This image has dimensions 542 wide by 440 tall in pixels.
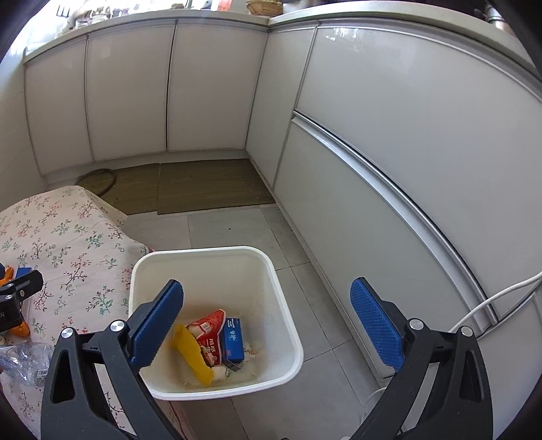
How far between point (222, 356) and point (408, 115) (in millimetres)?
598

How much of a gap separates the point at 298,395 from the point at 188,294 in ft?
1.191

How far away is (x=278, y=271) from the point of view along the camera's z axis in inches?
25.40

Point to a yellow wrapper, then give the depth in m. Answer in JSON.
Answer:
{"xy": [192, 355], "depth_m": 0.315}

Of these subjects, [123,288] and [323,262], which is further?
[323,262]

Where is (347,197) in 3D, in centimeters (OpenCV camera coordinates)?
(18.0, -6.0, 44.1)

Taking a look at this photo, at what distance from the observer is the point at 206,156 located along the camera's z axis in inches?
40.11

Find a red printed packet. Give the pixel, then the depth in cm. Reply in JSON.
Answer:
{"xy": [209, 333], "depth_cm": 37.4}

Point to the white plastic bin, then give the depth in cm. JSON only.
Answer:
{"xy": [216, 267], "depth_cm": 34.5}

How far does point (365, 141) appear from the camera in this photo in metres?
0.369

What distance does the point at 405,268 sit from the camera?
31.1 centimetres

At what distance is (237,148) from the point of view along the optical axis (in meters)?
1.034

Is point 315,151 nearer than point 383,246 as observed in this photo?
No

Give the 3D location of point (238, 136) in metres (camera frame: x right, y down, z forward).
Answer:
(-0.140, -0.440, 0.984)

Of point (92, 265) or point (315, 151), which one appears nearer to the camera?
point (92, 265)

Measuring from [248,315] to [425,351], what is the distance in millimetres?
432

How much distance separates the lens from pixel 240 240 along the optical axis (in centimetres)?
70.8

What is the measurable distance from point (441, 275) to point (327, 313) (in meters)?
0.382

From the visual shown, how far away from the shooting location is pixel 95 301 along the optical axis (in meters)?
0.212

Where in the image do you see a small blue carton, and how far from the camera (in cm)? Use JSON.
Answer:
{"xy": [233, 340], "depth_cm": 40.9}

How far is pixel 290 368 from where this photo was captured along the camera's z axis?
22.1cm
